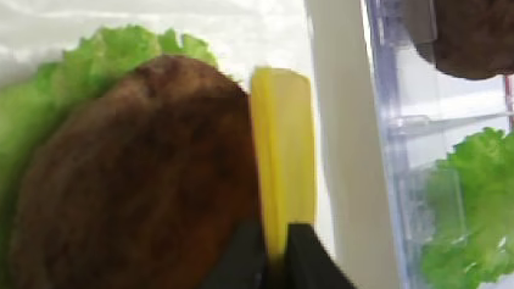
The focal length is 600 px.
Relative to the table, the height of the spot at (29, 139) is 2.6 cm.
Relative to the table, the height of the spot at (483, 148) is 3.5 cm.
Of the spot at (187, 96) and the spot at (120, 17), the spot at (187, 96) is higher.
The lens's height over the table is 16.3 cm.
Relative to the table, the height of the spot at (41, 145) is 2.8 cm.
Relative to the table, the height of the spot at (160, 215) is 4.0 cm.
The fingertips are 8.1 cm off the table.
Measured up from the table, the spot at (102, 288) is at 4.1 cm.
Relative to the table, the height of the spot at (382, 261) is 1.7 cm.
